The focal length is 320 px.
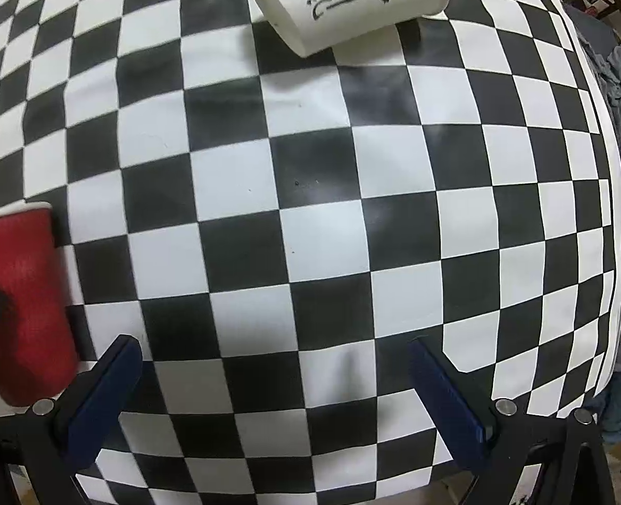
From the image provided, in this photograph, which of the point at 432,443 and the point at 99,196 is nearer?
the point at 99,196

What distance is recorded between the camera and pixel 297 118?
154 millimetres

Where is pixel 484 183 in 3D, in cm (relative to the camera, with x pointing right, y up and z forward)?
(10.3, 3.9, 16.5)

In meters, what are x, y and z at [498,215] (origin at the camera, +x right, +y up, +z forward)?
(0.113, 0.021, 0.167)

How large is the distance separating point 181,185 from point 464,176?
155mm

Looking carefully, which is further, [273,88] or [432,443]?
[432,443]

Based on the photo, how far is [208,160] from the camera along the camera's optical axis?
153 millimetres

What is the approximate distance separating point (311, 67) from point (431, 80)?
7.0 cm

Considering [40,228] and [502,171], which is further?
[502,171]

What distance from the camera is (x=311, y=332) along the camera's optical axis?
165 millimetres

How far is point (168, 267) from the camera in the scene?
15.7cm

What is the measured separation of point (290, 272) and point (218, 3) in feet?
0.55

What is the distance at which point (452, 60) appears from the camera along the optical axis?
157mm

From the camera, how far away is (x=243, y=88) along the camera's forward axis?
15.1cm

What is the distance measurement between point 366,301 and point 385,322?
0.02 meters

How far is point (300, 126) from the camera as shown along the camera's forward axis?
15.5cm

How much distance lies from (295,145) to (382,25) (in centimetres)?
8.4

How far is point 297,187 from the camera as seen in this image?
158mm

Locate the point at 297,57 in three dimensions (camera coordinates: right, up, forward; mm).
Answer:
(-5, 106, 151)

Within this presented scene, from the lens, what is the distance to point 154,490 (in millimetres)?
171

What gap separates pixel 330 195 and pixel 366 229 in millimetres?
25
